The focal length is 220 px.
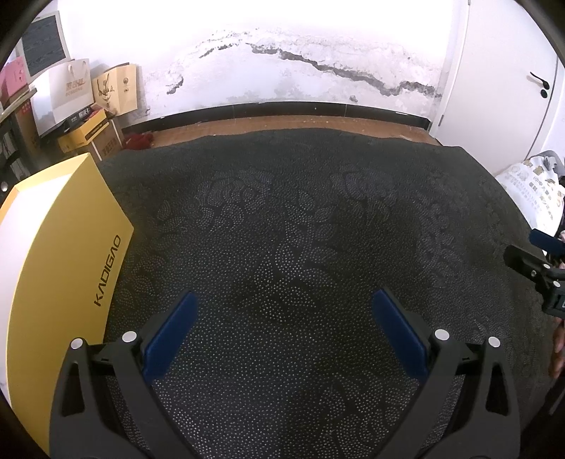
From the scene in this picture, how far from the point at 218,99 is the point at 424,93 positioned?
1.60 metres

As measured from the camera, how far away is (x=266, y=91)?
4.028ft

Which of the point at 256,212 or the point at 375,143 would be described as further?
the point at 375,143

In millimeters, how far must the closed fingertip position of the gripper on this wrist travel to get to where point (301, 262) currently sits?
62

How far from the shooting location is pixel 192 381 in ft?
0.40

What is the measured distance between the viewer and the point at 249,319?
15.8 cm

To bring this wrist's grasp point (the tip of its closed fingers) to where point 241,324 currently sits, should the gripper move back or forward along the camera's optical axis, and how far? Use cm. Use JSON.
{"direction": "forward", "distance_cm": 2.5}

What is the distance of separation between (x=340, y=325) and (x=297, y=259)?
0.07 meters

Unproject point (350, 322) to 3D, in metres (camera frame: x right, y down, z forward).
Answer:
(0.054, 0.077, 0.157)

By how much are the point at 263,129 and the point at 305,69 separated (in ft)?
1.66

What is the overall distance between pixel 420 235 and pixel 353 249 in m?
0.09

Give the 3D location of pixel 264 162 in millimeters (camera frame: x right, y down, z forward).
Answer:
(-25, -88, 279)

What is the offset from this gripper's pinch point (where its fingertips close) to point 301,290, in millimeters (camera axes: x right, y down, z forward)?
(15, 17, 44)

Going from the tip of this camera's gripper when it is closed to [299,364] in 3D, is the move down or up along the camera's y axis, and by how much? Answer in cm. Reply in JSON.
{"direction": "down", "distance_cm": 6.6}

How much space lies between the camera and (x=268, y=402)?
11.7 cm

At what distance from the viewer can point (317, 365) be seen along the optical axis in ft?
0.45

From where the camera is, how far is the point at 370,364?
134 mm

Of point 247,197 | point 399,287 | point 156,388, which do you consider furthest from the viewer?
point 247,197

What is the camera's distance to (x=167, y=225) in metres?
0.21

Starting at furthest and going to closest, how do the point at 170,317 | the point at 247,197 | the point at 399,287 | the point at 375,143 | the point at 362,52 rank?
the point at 362,52 → the point at 375,143 → the point at 247,197 → the point at 399,287 → the point at 170,317

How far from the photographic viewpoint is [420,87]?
1181 mm

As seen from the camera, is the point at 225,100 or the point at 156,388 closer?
the point at 156,388

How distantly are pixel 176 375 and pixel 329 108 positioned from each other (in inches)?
63.74

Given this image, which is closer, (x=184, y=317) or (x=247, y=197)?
(x=184, y=317)

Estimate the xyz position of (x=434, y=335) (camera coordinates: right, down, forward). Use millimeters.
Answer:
(58, 41, 60)

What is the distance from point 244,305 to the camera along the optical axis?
0.17 metres

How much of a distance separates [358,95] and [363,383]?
65.00 inches
